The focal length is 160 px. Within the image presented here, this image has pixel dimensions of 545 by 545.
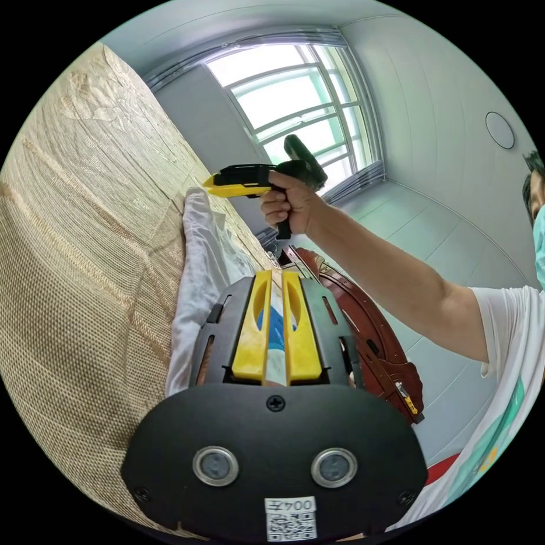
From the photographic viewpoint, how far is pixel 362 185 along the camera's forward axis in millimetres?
3194

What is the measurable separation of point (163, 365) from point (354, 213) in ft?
12.25

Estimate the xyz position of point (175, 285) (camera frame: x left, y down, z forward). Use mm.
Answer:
(160, 20, 245)

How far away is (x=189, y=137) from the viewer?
1.72 metres

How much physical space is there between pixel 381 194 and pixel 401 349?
3294 mm

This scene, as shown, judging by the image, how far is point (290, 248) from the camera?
300.4 cm

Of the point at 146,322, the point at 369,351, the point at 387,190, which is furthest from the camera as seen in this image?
the point at 387,190

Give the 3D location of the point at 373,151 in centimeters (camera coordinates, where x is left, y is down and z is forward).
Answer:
(-235.8, -286.5, 282.0)

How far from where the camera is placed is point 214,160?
2.09 metres

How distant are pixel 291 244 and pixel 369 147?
3.06 m

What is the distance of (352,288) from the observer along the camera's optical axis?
7.012 feet

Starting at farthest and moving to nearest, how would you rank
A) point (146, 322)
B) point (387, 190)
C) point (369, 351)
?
1. point (387, 190)
2. point (369, 351)
3. point (146, 322)

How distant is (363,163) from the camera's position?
310.9 centimetres

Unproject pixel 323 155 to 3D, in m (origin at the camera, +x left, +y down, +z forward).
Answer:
(-1.021, -2.368, 2.742)

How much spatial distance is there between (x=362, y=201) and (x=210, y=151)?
3182mm

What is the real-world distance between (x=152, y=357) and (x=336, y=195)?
3832mm

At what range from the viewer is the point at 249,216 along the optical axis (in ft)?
9.55

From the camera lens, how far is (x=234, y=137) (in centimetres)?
195.5

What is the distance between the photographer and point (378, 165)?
9.768 feet

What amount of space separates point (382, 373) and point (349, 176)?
3.78m

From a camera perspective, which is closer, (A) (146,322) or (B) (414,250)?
(A) (146,322)

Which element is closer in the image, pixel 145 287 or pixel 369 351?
pixel 145 287

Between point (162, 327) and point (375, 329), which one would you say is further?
point (375, 329)
